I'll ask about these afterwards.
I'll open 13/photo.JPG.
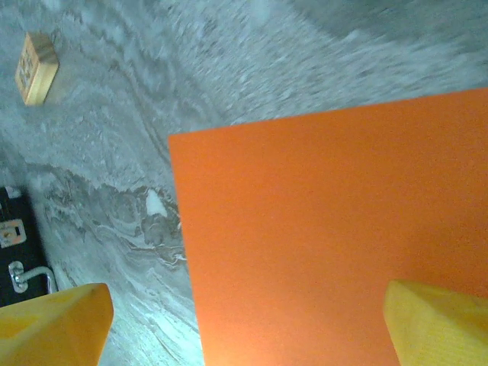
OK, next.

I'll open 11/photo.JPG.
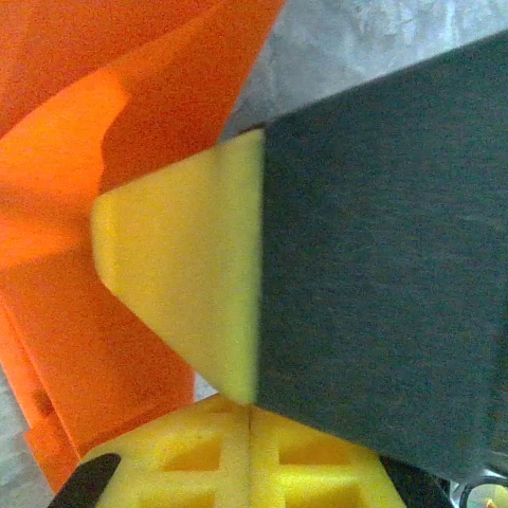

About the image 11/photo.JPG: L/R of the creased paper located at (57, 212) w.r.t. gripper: Left.
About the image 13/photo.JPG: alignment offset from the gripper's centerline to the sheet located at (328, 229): Right 1.2 inches and up 0.2 inches.
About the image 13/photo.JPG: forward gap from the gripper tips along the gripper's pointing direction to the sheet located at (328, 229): 1.1 inches.
